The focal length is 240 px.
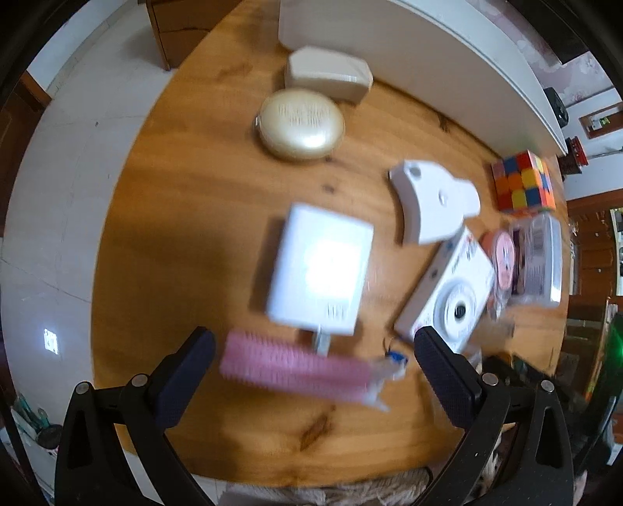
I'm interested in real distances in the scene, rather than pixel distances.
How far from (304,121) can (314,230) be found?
0.07m

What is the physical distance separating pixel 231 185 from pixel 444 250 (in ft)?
0.54

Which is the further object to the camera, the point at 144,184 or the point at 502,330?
the point at 502,330

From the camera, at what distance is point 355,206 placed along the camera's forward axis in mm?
160

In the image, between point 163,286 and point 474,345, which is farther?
point 474,345

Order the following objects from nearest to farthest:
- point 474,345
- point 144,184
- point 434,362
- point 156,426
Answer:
point 156,426
point 434,362
point 144,184
point 474,345

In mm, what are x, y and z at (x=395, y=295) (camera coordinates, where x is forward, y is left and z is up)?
(167, -61, -26)

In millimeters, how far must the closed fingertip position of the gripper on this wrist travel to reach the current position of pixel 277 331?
27

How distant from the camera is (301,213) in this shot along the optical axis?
0.438 feet

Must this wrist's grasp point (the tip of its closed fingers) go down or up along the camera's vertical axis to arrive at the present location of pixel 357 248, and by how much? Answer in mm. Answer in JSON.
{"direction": "up", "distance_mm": 42}

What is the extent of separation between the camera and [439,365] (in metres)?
0.08

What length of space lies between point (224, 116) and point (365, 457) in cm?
29.3

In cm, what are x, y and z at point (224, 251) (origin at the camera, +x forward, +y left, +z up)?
(13.7, 5.3, 0.5)

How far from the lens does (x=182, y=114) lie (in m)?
0.13

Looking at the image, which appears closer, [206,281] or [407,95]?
[206,281]

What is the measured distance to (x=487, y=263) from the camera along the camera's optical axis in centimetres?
17.9

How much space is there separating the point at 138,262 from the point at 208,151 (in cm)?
8.5

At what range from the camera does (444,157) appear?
0.615 ft

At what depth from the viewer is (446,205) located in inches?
6.54

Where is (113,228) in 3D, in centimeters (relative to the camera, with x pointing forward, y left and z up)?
(11.9, 13.4, 2.1)

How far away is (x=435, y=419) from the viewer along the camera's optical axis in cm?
17.1

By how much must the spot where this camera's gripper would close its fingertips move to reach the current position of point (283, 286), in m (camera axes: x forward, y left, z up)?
(-0.001, 0.015, 0.020)

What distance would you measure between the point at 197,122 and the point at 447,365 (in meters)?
0.20

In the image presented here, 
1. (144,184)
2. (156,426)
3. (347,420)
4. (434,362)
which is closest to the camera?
(156,426)

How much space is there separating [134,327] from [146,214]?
74mm

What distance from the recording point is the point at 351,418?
15.2 cm

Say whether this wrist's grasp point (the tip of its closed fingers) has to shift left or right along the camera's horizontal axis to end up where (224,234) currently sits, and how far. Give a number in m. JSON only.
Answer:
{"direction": "left", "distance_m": 0.052}
